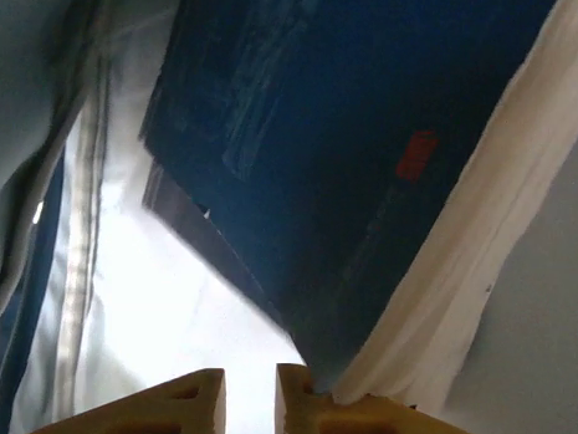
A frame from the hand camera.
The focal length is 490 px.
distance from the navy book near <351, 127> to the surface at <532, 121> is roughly 30 millimeters
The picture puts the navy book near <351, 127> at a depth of 84 millimeters.
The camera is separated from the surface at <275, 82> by 104 millimeters.
